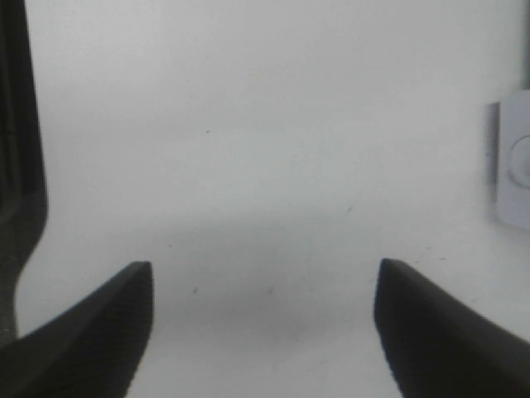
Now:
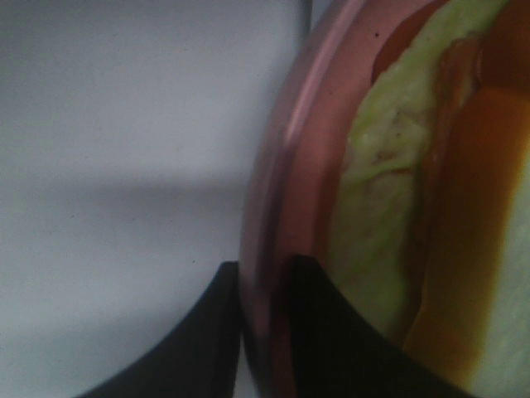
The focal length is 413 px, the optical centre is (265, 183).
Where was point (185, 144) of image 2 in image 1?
out of view
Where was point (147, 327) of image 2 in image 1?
out of view
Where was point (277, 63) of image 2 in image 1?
out of view
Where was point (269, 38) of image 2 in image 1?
out of view
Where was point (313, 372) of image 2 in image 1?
on the gripper
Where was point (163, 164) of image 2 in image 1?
out of view
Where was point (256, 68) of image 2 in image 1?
out of view
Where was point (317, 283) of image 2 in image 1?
on the gripper
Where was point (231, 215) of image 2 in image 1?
out of view
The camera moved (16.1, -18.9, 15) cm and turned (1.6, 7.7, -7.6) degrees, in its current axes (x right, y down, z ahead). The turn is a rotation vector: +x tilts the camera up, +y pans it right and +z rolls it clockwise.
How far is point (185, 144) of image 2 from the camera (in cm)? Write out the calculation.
In image 1: out of view, so can't triangulate
Depth by eye ≈ 17.8 cm
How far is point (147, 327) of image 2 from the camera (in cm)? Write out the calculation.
In image 1: out of view, so can't triangulate
Depth by eye ≈ 18.2 cm
